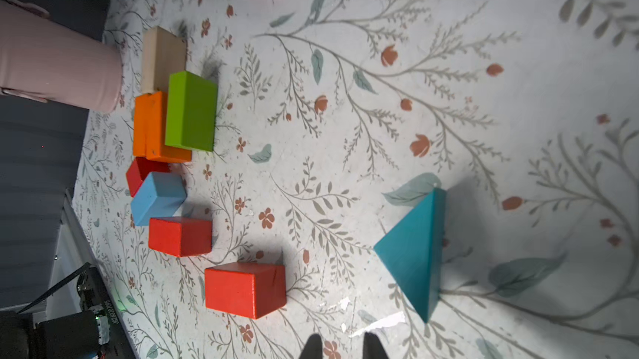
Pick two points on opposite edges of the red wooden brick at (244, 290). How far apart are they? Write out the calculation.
True size ≈ 6.5 cm
Endpoints: (204, 290), (286, 290)
Apparent size = 286 - 204 = 82 px
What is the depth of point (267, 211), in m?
0.203
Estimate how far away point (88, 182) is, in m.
0.422
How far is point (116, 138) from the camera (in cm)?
36.4
